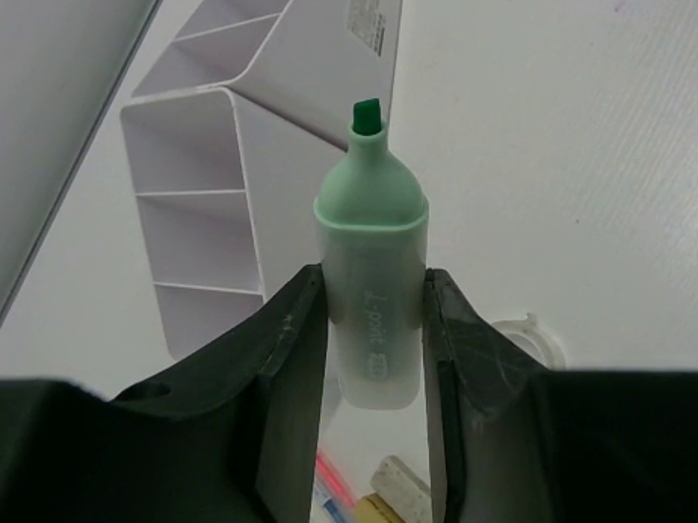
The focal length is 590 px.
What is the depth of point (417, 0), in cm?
41.1
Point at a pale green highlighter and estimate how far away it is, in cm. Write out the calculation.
Location: (370, 206)
Edges: (322, 263), (425, 248)
Apparent size = √((425 - 322)² + (263 - 248)²) = 104 px
True size ≈ 2.3 cm
Depth = focal length × true size / apparent size = 590 × 2.3 / 104 = 13.0 cm
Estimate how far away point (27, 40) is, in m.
0.578
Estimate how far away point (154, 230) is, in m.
0.349
